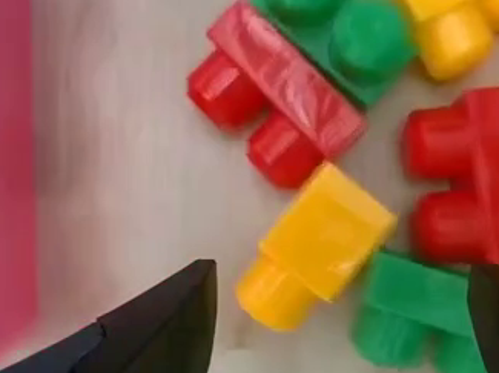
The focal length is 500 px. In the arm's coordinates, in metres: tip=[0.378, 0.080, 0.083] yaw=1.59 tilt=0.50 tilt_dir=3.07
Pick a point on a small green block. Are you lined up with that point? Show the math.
Small green block: at (346, 26)
Going straight down, the gripper lands at: (327, 283)
Offset right in the picture ≈ 0.006 m
Offset up in the picture ≈ 0.085 m
Picture right, in the arm's axes = (cos(yaw), sin(yaw)) = (cos(1.59), sin(1.59)) = (-0.019, 1.000)
Picture up, in the arm's axes = (-sin(yaw), cos(yaw)) = (-1.000, -0.019)
Move = offset right × picture right + offset up × picture up = 0.006 × (-0.019, 1.000) + 0.085 × (-1.000, -0.019) = (-0.085, 0.004) m
Goal = tip + move = (0.378, 0.080) + (-0.085, 0.004) = (0.293, 0.084) m
Length of the move = √((-0.085)² + 0.004²) = 0.085 m
Lined up (within 0.02 m)? 0.085 ≥ 0.02, so no
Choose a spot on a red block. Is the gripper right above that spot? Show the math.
Red block: at (257, 74)
Going straight down, the gripper lands at: (327, 283)
Offset right in the picture ≈ -0.024 m
Offset up in the picture ≈ 0.069 m
Picture right, in the arm's axes = (cos(yaw), sin(yaw)) = (cos(1.59), sin(1.59)) = (-0.019, 1.000)
Picture up, in the arm's axes = (-sin(yaw), cos(yaw)) = (-1.000, -0.019)
Move = offset right × picture right + offset up × picture up = -0.024 × (-0.019, 1.000) + 0.069 × (-1.000, -0.019) = (-0.069, -0.025) m
Goal = tip + move = (0.378, 0.080) + (-0.069, -0.025) = (0.309, 0.055) m
Length of the move = √((-0.069)² + (-0.025)²) = 0.073 m
Lined up (within 0.02 m)? 0.073 ≥ 0.02, so no
